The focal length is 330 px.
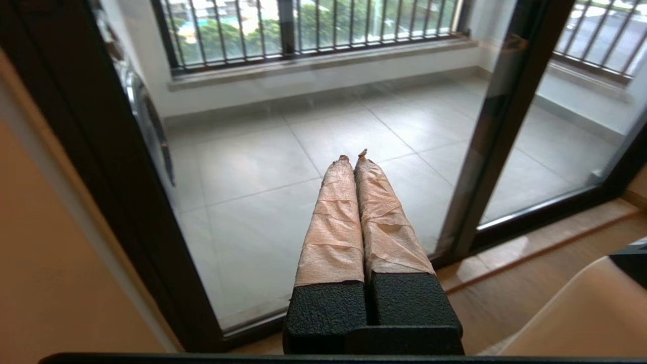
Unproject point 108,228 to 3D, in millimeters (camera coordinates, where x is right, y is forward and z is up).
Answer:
(-379, 590, -76)

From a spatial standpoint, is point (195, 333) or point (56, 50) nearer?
point (56, 50)

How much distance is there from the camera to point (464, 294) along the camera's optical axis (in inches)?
47.21

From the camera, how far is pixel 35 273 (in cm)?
49.2

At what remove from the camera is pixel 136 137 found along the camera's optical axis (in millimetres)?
530

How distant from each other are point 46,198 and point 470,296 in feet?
4.046

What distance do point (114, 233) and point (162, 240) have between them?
0.089 m

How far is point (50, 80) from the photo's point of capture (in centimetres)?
43.7

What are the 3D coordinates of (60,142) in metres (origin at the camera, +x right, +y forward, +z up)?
(-0.376, 0.477, 0.063)

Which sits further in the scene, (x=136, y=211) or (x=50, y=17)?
(x=136, y=211)

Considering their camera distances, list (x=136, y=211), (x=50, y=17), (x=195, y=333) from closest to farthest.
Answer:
(x=50, y=17) < (x=136, y=211) < (x=195, y=333)

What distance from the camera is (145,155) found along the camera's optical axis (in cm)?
55.4

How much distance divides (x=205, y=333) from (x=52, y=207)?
1.942ft

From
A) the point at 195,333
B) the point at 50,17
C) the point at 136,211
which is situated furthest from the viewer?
the point at 195,333

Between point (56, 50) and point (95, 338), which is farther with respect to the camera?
point (95, 338)

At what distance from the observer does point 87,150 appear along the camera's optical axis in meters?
0.503

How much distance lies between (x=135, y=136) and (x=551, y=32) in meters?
0.857

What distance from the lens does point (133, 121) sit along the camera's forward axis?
51.4 cm

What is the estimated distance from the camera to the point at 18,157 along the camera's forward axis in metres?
0.395

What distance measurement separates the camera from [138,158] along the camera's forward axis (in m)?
0.550

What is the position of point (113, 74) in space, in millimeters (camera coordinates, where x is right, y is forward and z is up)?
(-295, 470, 159)

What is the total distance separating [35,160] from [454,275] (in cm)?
128.2

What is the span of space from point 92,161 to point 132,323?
324 millimetres
